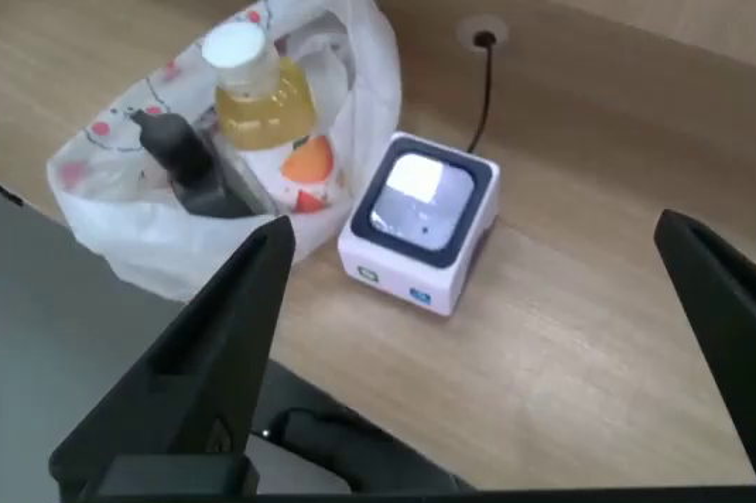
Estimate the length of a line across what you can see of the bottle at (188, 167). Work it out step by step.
Physical span ~ 3.6 cm
Endpoints: (170, 181), (210, 151)
Span in the image = sqrt((210 - 170)**2 + (181 - 151)**2) = 50 px
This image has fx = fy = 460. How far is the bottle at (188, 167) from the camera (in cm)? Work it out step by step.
Distance from the camera = focal length * physical span / span in the image = 460 * 3.6 / 50 = 33.1 cm
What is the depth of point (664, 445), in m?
0.334
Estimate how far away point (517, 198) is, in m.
0.428
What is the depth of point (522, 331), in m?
0.371
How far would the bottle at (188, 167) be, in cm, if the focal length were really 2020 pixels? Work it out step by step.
Distance from the camera = focal length * physical span / span in the image = 2020 * 3.6 / 50 = 145.4 cm
